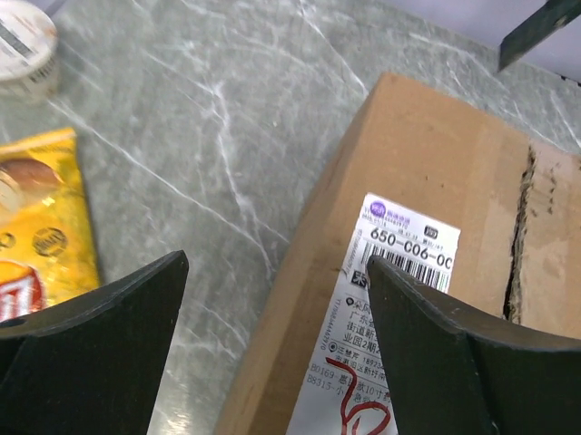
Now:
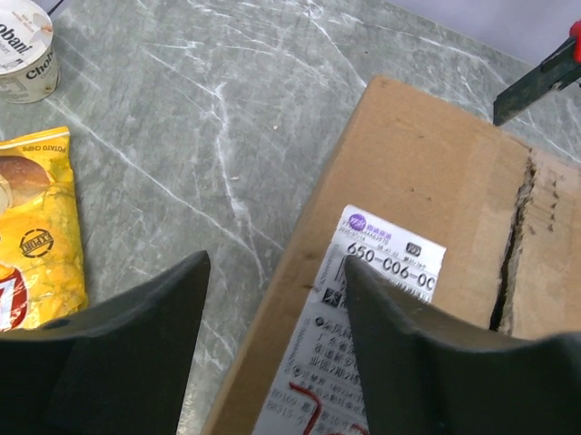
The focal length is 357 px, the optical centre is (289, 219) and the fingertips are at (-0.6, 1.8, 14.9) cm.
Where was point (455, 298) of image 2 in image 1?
[472, 276]
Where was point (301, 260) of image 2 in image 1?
[329, 246]
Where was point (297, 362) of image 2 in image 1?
[331, 338]
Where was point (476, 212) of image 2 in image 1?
[485, 197]
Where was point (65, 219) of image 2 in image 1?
[76, 218]
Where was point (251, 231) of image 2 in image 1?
[256, 224]
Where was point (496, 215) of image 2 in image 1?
[503, 199]
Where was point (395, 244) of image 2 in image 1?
[414, 228]
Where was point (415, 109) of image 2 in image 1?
[423, 103]
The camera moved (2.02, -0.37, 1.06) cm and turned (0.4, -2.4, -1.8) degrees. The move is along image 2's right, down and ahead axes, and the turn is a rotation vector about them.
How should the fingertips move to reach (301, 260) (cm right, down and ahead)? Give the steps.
Match in image 1: (329, 246)
Lens distortion: small
Corrected for the turn = (329, 246) rotated by (-0.4, 2.4, 1.8) degrees = (343, 250)
Disparity in x = 343 - 301 = 42 px
Pixels from centre = 343 - 289 = 54 px
Depth = (focal length × move right - pixels from centre × move ahead) / disparity = (357 × 2.02 - 54 × 1.06) / 42 = (721.14 - 57.24) / 42 = 663.9 / 42 = 15.8 cm
Right of the camera = (x - centre x) × depth / focal length = (301 - 289) × 15.8 / 357 = 0.5 cm
Down from the camera = (y - centre y) × depth / focal length = (260 - 219) × 15.8 / 357 = 1.8 cm
From the fingertips = (right, down, depth) - fingertips = (0.5, 1.8, 15.8) - (-0.6, 1.8, 14.9) = (1.1, 0.0, 0.9) cm
Would closing now pinch that exact spot? maybe
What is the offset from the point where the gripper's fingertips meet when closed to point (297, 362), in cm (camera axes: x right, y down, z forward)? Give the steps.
Match in image 1: (331, 338)
Lens distortion: small
Corrected for the turn = (331, 338) rotated by (-0.4, 2.4, 1.8) degrees = (343, 343)
Disparity in x = 343 - 297 = 46 px
Pixels from centre = 343 - 289 = 54 px
Depth = (focal length × move right - pixels from centre × move ahead) / disparity = (357 × 2.02 - 54 × 1.06) / 46 = (721.14 - 57.24) / 46 = 663.9 / 46 = 14.4 cm
Right of the camera = (x - centre x) × depth / focal length = (297 - 289) × 14.4 / 357 = 0.3 cm
Down from the camera = (y - centre y) × depth / focal length = (362 - 219) × 14.4 / 357 = 5.8 cm
From the fingertips = (right, down, depth) - fingertips = (0.3, 5.8, 14.4) - (-0.6, 1.8, 14.9) = (0.9, 4.0, -0.5) cm
Would closing now pinch that exact spot? no
